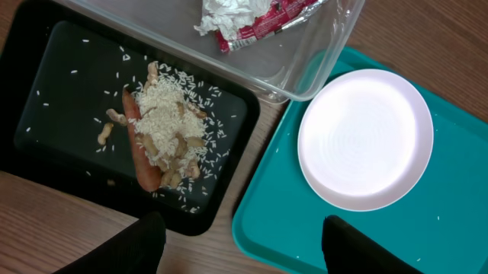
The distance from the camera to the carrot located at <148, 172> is 29.2 cm.
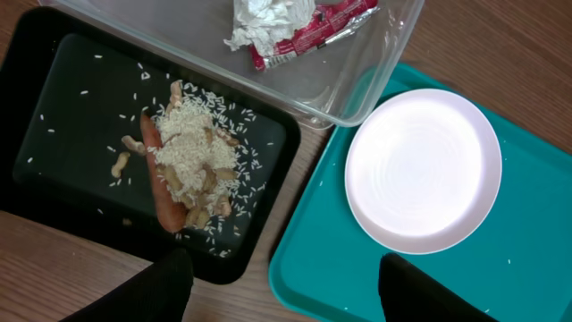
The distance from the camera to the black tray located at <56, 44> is 28.9 cm.
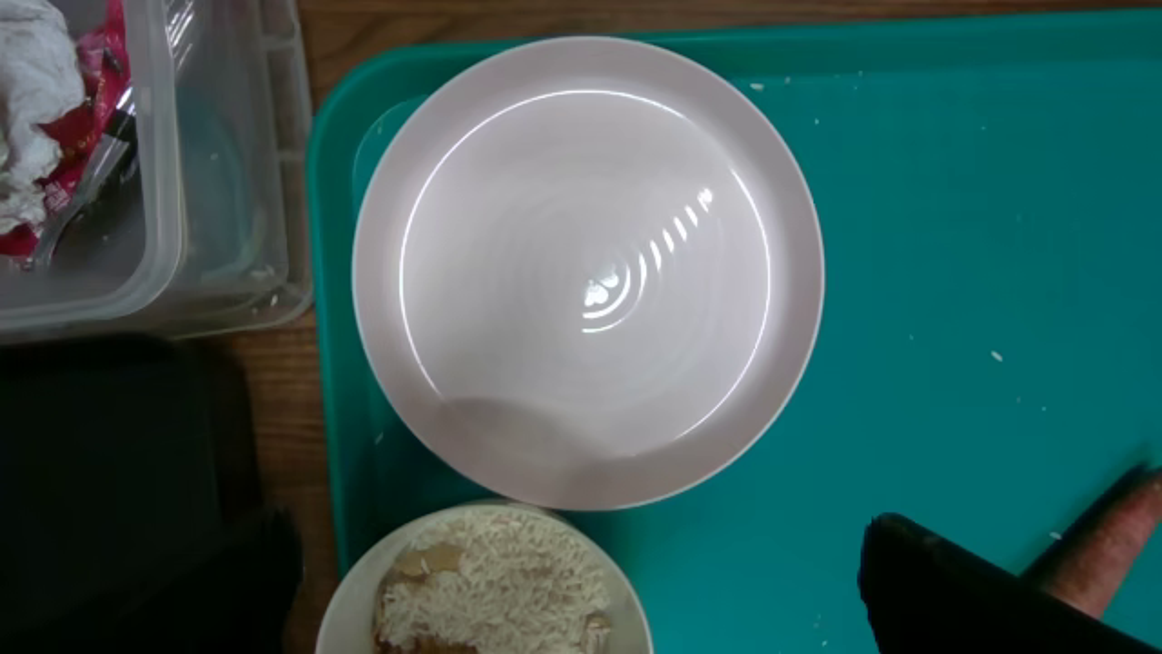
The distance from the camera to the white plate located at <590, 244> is 25.0 cm.
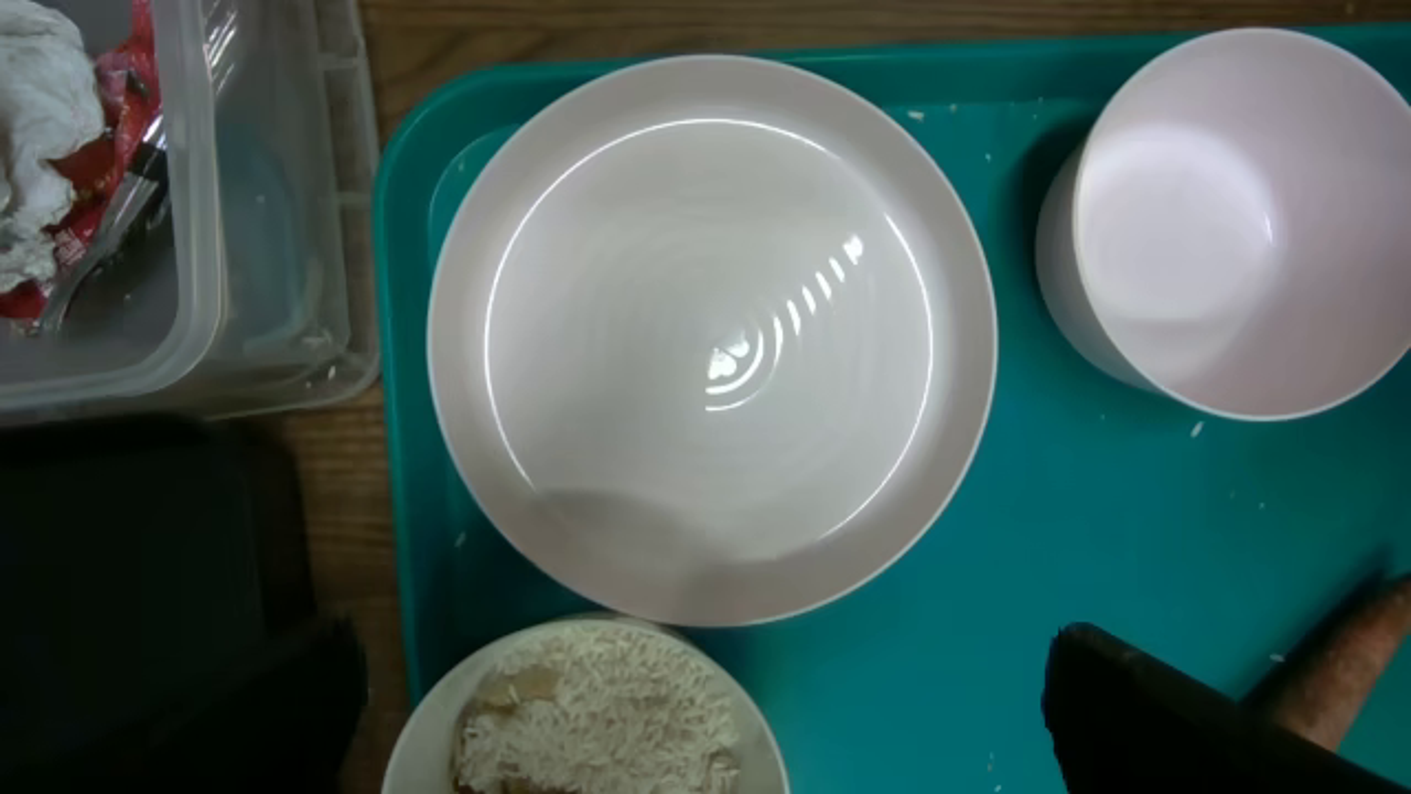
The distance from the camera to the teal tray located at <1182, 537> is 26.4 cm.
